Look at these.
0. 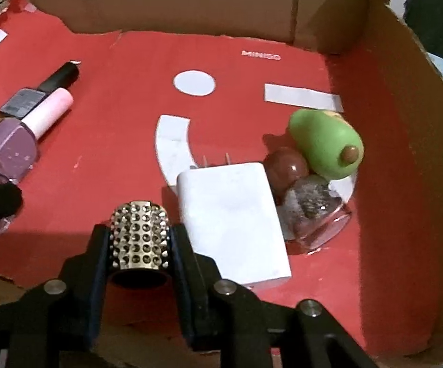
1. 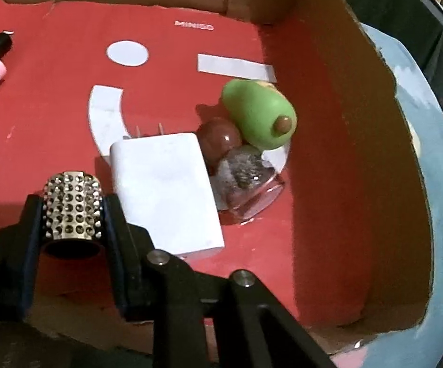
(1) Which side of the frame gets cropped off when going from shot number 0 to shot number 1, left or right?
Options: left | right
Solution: left
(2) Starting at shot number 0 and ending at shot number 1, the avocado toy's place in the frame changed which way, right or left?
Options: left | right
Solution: left
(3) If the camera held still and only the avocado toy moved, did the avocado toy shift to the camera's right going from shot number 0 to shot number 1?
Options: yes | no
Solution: no
